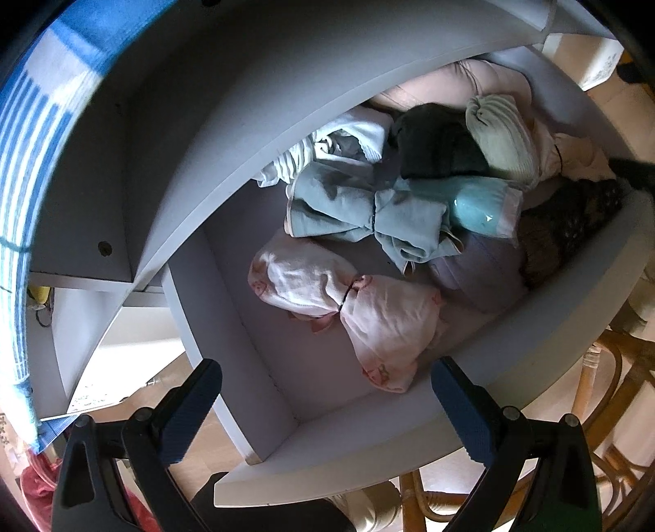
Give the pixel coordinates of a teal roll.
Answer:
(479, 205)

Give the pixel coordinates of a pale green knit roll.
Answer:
(504, 139)

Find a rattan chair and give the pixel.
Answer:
(606, 389)

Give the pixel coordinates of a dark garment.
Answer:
[434,143]

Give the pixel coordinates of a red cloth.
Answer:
(37, 491)

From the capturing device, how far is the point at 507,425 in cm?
5.4

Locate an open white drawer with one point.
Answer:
[389, 426]
